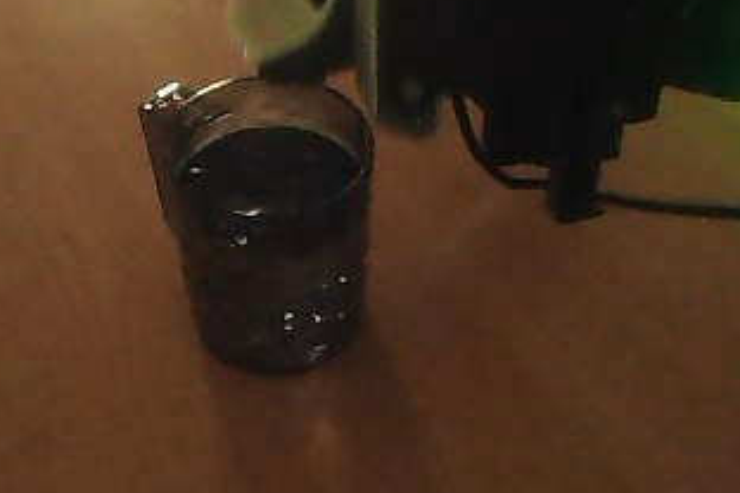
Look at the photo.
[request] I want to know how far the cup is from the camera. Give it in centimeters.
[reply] That's 38.0 centimeters.
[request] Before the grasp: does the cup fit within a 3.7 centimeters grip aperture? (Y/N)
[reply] N.
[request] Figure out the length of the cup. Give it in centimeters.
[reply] I'd put the cup at 12.0 centimeters.
